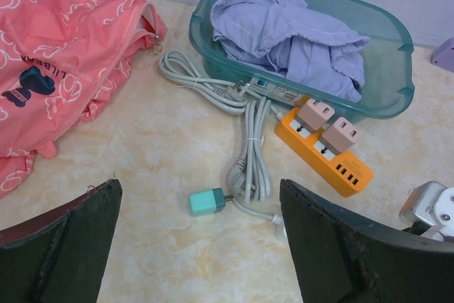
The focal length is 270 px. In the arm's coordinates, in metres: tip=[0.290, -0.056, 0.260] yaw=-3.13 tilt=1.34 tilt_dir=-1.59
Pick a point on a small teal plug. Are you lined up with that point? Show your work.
Small teal plug: pixel (207, 201)
Where the gripper would land, going straight down: (181, 247)
Error right in the picture ≈ 0.032 m
Error up in the picture ≈ 0.052 m
Picture right, in the arm's axes = (cos(yaw), sin(yaw)) = (cos(-3.13), sin(-3.13)) = (-1.000, -0.012)
Picture up, in the arm's axes = (-sin(yaw), cos(yaw)) = (0.012, -1.000)
Move = error right × picture right + error up × picture up = 0.032 × (-1.000, -0.012) + 0.052 × (0.012, -1.000) = (-0.031, -0.052) m
Target = tip + move = (0.290, -0.056) + (-0.031, -0.052) = (0.259, -0.108) m
Distance to move = √((-0.031)² + (-0.052)²) = 0.061 m
Lined up (within 0.02 m)? 0.061 ≥ 0.02, so no
